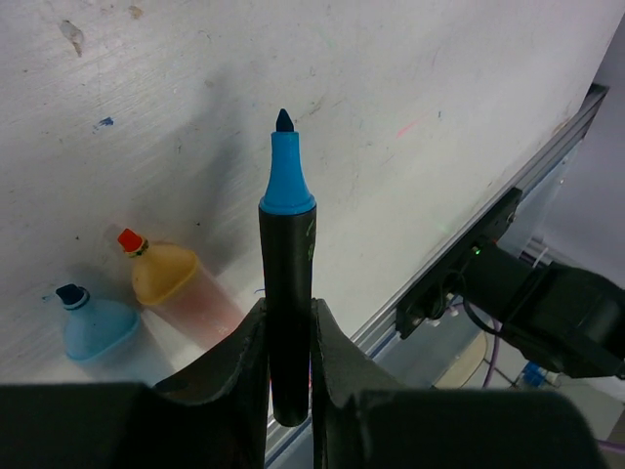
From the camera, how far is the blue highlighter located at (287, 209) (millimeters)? 102
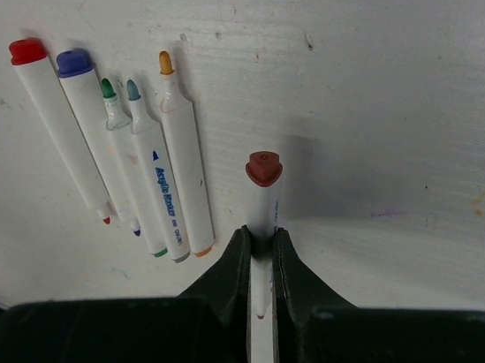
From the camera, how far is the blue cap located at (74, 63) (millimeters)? 132
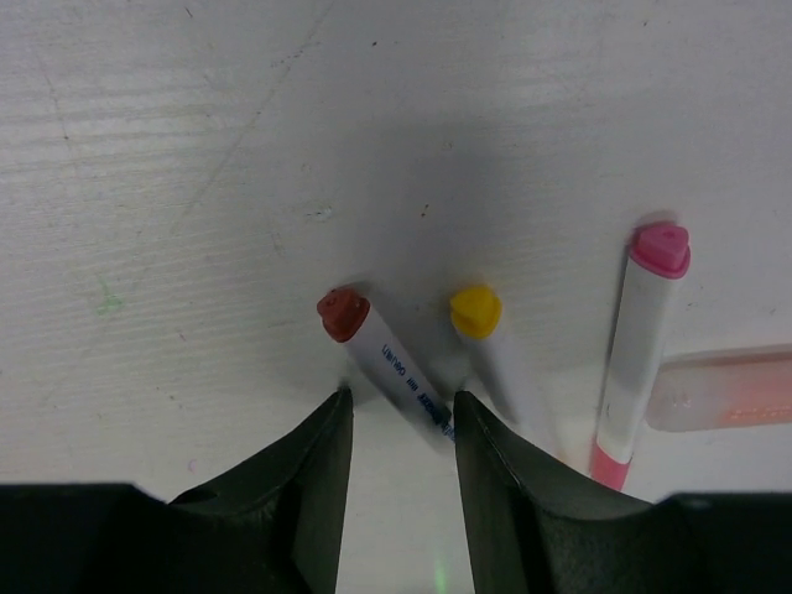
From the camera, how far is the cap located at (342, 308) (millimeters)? 114
